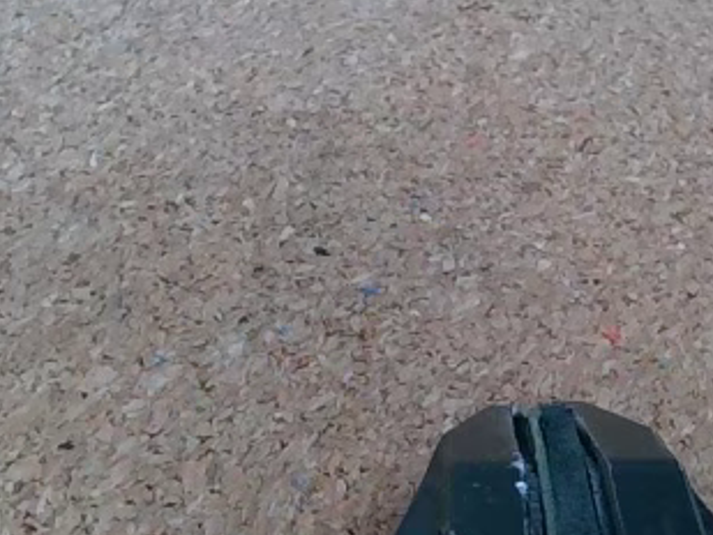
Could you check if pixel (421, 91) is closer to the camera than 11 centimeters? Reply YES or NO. NO
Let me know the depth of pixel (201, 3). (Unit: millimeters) 174 millimeters
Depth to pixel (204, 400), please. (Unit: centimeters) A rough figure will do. 11 centimeters
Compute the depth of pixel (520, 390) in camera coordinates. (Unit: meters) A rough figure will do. 0.11 meters
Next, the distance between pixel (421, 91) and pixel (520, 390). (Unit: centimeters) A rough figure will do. 6 centimeters
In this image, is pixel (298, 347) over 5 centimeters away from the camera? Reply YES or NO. YES
